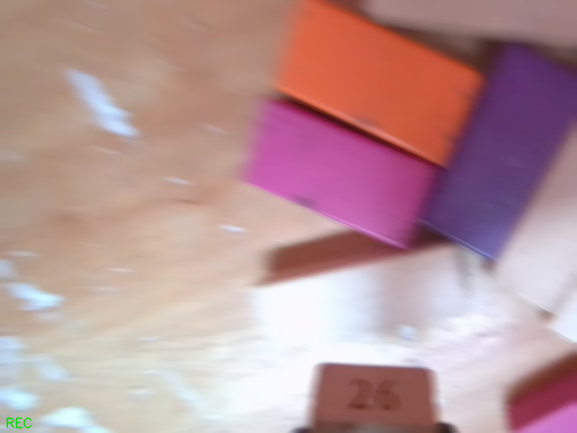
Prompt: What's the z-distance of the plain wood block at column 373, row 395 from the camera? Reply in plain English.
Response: 8.0 centimetres or so.

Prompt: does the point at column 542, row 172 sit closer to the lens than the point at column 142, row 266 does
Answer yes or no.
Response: Yes.

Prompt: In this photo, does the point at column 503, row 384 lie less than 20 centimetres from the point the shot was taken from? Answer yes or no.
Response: Yes.

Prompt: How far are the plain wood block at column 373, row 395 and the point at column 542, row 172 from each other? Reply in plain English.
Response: Looks like 8.9 centimetres.

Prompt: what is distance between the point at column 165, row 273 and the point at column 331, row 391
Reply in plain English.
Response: It's about 12.9 centimetres.

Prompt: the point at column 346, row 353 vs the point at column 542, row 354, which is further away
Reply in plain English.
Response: The point at column 346, row 353 is the more distant one.

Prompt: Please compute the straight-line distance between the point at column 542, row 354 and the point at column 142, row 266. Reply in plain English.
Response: roughly 16.6 centimetres

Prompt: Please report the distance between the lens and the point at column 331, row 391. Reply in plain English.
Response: Estimated at 8.2 centimetres.

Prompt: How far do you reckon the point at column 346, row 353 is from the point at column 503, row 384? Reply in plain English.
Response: Best guess: 6.4 centimetres.

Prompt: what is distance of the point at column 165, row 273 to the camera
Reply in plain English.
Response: It's 19.7 centimetres away.

